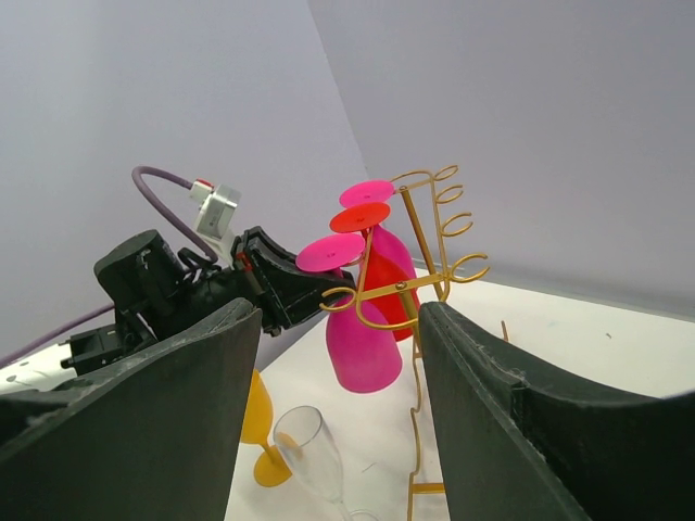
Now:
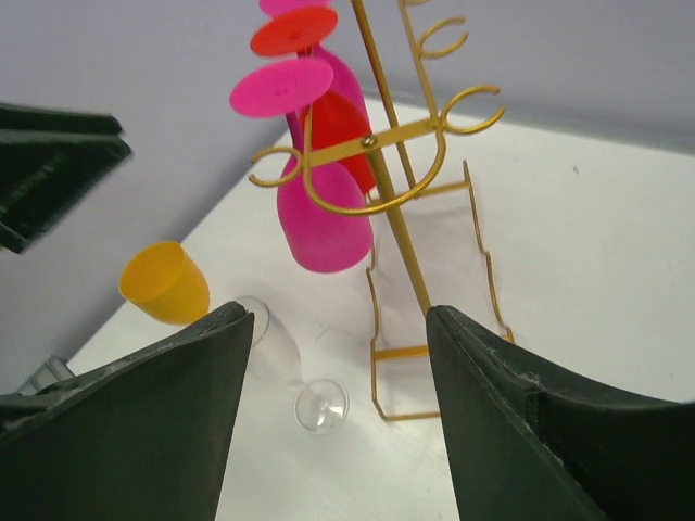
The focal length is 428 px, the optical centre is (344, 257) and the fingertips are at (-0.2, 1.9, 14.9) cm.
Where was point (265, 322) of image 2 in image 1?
[316, 426]
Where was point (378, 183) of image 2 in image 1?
[407, 315]
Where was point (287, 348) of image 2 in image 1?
[334, 458]
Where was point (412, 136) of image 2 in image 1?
[428, 283]
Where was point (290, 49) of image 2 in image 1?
[356, 229]
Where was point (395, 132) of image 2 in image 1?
[418, 280]
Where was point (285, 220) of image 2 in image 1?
[331, 347]
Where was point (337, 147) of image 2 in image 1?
[380, 288]
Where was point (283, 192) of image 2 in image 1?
[333, 321]
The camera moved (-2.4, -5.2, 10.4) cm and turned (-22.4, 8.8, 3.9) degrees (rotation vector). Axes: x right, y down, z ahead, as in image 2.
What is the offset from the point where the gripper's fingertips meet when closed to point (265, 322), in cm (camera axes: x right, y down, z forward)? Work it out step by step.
Same point in image 1: (316, 426)
Lens distortion: small
Without the rotation = (316, 426) rotated by (22.4, -8.8, -3.9) degrees = (258, 256)
Disparity in y = 256 − 322 = -66 px
Pixels from centre = 256 − 257 = -1 px
Depth = (focal length × move down − pixels from centre × move ahead) ÷ disparity = (428 × (-5.2) − (-1) × 10.4) ÷ (-66) = (-2225.6 − (-10.4)) ÷ (-66) = -2215.2 ÷ (-66) = 33.6 cm
Right of the camera = (x − centre x) × depth ÷ focal length = (265 − 344) × 33.6 ÷ 428 = -6.2 cm
Down from the camera = (y − centre y) × depth ÷ focal length = (322 − 257) × 33.6 ÷ 428 = 5.1 cm
Offset = (right, down, depth) − fingertips = (-6.2, 5.1, 33.6) − (-0.2, 1.9, 14.9) = (-6.0, 3.2, 18.7) cm
Would the fingertips close on that exact spot? no
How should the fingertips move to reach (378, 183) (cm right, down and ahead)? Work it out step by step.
Same point in image 1: (407, 315)
Lens distortion: small
Without the rotation = (407, 315) rotated by (22.4, -8.8, -3.9) degrees = (339, 143)
Disparity in y = 143 − 183 = -40 px
Pixels from centre = 143 − 257 = -114 px
Depth = (focal length × move down − pixels from centre × move ahead) ÷ disparity = (428 × (-5.2) − (-114) × 10.4) ÷ (-40) = (-2225.6 − (-1185.6)) ÷ (-40) = -1040 ÷ (-40) = 26.0 cm
Right of the camera = (x − centre x) × depth ÷ focal length = (378 − 344) × 26.0 ÷ 428 = 2.1 cm
Down from the camera = (y − centre y) × depth ÷ focal length = (183 − 257) × 26.0 ÷ 428 = -4.5 cm
Offset = (right, down, depth) − fingertips = (2.1, -4.5, 26.0) − (-0.2, 1.9, 14.9) = (2.3, -6.4, 11.1) cm
Would the fingertips close on that exact spot? no
